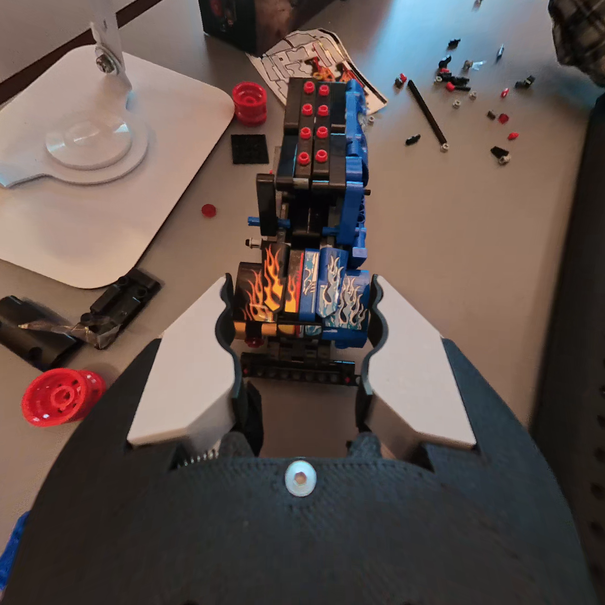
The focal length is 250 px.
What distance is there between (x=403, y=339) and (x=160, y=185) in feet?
0.735

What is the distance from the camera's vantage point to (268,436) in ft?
0.543

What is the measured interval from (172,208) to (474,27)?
18.66 inches

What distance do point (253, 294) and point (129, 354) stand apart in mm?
105

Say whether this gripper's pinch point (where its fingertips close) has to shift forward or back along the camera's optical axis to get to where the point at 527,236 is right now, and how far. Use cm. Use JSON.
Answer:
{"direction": "forward", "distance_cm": 9.2}

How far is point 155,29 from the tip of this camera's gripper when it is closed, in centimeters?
34.2

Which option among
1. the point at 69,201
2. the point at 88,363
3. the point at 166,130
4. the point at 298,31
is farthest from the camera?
the point at 298,31

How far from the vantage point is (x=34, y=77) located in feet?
0.769

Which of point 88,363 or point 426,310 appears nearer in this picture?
point 88,363

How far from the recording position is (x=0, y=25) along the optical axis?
249 millimetres

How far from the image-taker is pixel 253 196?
0.222 meters

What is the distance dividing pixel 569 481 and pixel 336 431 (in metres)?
0.147

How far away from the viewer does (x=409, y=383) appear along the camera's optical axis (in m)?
0.073

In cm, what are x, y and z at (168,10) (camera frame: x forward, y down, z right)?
(28.5, -32.8, -15.0)

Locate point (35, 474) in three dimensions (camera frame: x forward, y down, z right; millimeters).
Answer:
(145, 98, -153)

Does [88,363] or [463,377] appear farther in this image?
[88,363]

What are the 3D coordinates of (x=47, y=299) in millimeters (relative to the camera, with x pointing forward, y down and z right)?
(175, -2, -176)

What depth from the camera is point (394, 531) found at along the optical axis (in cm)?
4.3

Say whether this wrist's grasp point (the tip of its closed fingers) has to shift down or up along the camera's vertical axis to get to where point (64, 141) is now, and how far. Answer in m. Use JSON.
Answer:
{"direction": "up", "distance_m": 0.112}

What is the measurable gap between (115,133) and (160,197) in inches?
2.69

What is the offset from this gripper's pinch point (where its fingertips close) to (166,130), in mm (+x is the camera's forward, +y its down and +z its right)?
(77, -139, -122)

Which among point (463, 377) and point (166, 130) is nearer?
point (463, 377)

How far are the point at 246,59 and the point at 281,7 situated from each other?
0.059 metres

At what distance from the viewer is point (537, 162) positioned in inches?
10.92

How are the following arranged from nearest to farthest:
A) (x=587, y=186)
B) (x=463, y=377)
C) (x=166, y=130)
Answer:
(x=463, y=377) < (x=166, y=130) < (x=587, y=186)

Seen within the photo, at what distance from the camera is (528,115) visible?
0.301 meters

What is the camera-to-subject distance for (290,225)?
14.3cm
